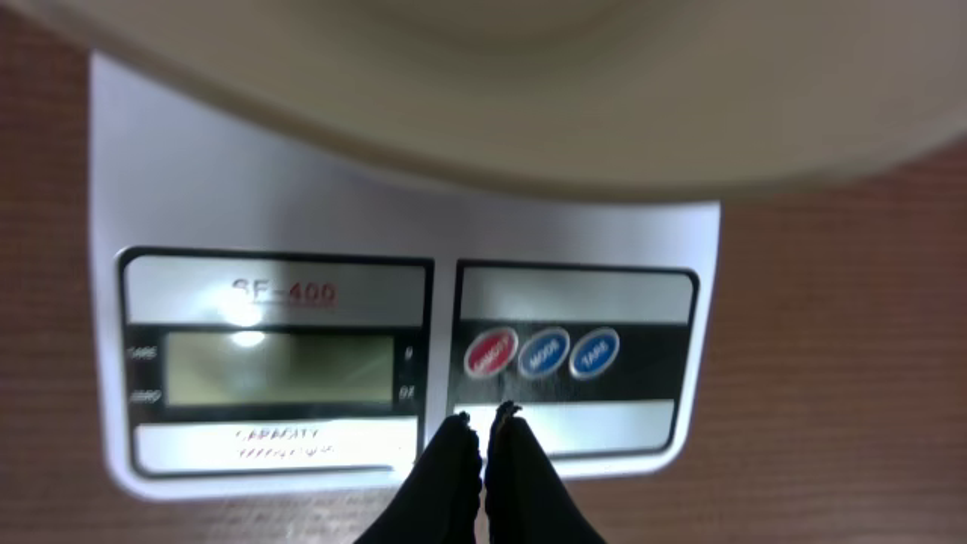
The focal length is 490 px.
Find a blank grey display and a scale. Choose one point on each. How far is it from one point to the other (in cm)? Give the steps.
Blank grey display: at (280, 367), depth ≈ 11.6 cm
Scale: at (395, 227), depth ≈ 11.5 cm
Difference across the image ≈ 4.3 cm
Depth difference = 11.6 - 11.5 = 0.1 cm
Straight-line distance = √(difference across the image² + depth difference²) = √(4.3² + 0.1²) = 4.3 cm
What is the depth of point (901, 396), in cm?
18.3
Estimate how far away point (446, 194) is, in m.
0.117
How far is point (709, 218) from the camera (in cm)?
13.4
